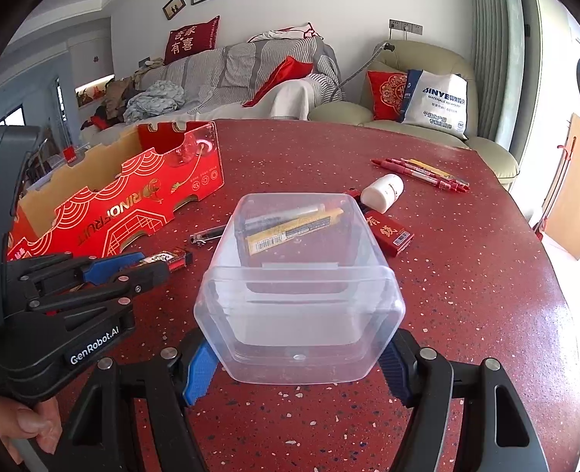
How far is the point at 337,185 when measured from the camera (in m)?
0.30

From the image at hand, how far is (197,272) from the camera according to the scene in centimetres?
19.4

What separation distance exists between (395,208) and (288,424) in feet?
0.79

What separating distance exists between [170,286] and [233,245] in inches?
4.88

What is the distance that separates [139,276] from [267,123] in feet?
1.79

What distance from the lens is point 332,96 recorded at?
116.1cm

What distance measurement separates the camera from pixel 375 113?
111.9cm

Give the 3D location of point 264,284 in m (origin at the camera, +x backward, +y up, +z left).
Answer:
(-0.077, -0.016, 0.009)

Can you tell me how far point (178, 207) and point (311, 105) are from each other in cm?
94.8

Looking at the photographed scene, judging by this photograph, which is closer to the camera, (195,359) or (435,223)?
(195,359)

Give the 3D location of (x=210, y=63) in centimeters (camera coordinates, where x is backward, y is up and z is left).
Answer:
(-154.2, 146.9, 68.7)

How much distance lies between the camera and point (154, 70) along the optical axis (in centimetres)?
175.1

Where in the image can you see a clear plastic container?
[298, 289]

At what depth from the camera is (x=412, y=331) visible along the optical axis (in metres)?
0.14

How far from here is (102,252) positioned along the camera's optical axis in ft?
0.60

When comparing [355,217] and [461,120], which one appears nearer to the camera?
[355,217]

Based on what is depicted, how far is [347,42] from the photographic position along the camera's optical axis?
1.34m

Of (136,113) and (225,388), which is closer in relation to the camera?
(225,388)
